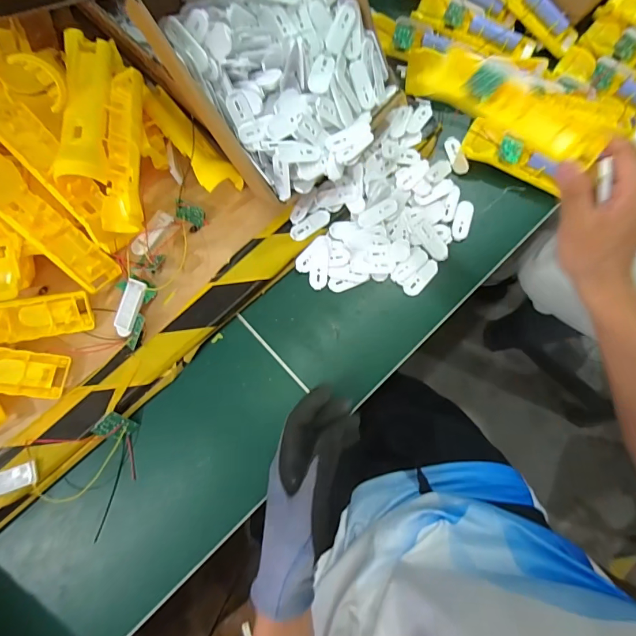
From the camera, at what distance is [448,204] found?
1.474 feet

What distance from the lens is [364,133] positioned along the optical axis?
388 mm

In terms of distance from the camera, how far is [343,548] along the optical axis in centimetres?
44.7

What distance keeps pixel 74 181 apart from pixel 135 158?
67 mm

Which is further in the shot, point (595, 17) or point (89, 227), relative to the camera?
point (595, 17)

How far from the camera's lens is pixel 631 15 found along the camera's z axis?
46.7 cm

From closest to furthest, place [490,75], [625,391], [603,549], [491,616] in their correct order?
[491,616] < [490,75] < [625,391] < [603,549]

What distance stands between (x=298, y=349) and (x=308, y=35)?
1.027 ft

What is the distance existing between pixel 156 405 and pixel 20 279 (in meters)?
0.18

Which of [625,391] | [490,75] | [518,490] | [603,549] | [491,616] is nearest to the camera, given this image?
[491,616]

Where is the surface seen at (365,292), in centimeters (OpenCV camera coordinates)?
(5.4, -3.0, 43.5)

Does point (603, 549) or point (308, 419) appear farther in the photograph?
point (603, 549)

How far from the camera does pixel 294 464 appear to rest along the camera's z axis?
0.34 m

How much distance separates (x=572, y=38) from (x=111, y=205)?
2.016 feet

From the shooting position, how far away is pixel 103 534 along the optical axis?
386 millimetres

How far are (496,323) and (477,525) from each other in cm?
83.3

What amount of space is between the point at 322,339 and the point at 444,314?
141 millimetres

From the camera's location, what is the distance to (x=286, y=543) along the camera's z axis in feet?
1.02

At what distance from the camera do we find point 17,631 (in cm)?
36.4

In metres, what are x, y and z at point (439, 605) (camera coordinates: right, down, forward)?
(0.093, 0.220, 0.308)

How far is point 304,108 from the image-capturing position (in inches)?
14.44

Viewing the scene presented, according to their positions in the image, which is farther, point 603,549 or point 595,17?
point 603,549

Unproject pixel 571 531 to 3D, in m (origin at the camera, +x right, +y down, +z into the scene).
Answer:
(0.678, 0.569, 1.059)
